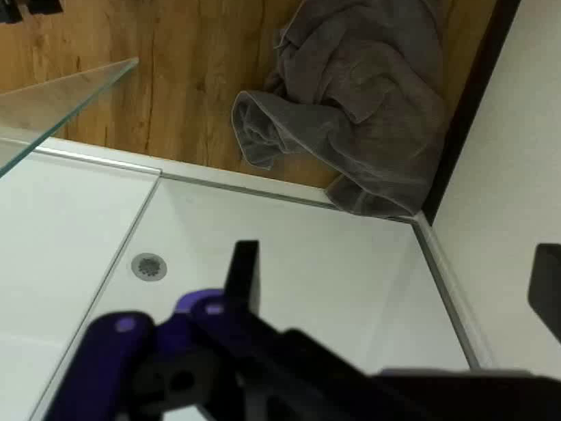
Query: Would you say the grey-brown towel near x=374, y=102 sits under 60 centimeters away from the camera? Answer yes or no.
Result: no
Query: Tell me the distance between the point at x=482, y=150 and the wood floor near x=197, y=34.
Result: 77 centimeters
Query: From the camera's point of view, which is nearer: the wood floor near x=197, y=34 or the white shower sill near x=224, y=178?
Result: the wood floor
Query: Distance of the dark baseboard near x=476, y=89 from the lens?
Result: 130 centimeters
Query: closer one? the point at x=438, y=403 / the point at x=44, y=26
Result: the point at x=438, y=403
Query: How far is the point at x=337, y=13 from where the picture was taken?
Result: 121 centimeters
